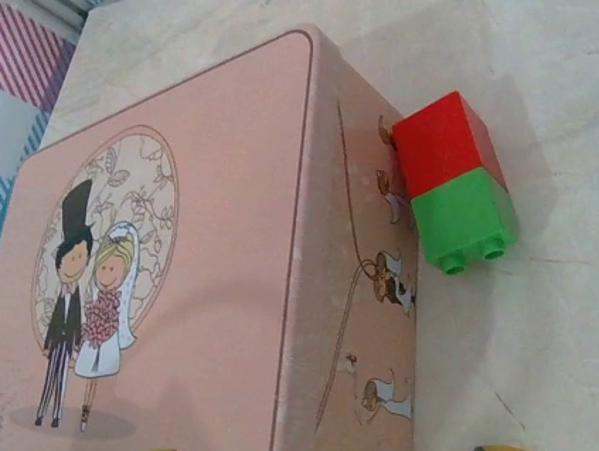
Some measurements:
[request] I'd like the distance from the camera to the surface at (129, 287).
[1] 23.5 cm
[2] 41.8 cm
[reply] 1
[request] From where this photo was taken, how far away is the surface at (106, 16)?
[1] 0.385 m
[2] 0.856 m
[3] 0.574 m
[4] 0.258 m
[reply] 3
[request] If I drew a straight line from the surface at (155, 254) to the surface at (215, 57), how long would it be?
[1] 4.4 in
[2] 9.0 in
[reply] 2
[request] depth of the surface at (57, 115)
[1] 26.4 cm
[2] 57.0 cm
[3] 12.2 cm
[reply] 2
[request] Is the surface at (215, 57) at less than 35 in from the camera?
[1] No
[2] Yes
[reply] 2
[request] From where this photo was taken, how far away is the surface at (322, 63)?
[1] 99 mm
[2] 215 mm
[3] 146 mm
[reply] 2
